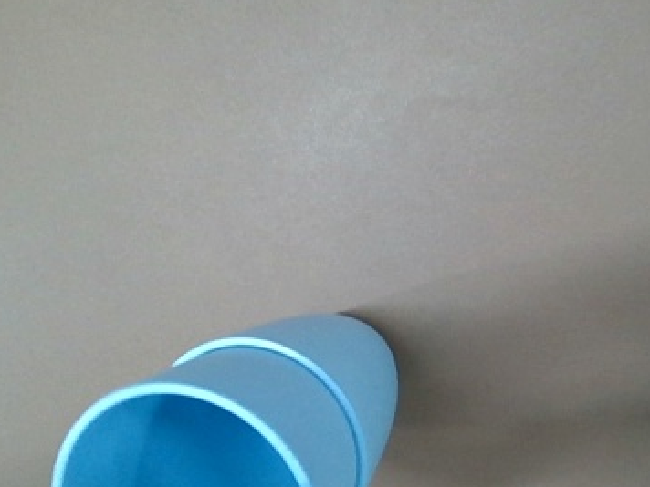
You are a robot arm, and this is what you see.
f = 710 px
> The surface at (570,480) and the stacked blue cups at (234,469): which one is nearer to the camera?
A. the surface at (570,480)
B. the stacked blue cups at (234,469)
B. the stacked blue cups at (234,469)
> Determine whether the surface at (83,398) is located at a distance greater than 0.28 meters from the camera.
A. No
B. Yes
B. Yes
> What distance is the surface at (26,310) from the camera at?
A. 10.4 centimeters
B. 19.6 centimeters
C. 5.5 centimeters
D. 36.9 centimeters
D. 36.9 centimeters
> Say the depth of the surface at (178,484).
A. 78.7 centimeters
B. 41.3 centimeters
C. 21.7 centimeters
C. 21.7 centimeters
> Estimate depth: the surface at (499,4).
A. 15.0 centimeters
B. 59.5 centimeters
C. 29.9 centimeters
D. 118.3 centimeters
C. 29.9 centimeters
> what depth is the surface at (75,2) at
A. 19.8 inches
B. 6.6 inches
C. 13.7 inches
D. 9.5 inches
C. 13.7 inches
